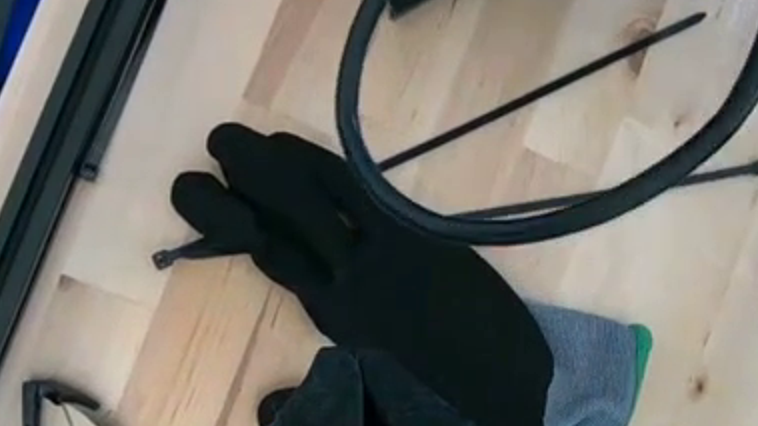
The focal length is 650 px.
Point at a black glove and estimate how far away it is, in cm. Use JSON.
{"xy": [405, 297], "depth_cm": 30.1}
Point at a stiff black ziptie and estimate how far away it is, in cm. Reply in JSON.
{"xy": [693, 19], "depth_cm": 32.8}
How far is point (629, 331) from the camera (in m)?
0.315
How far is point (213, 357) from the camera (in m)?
0.299
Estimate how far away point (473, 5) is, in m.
0.313
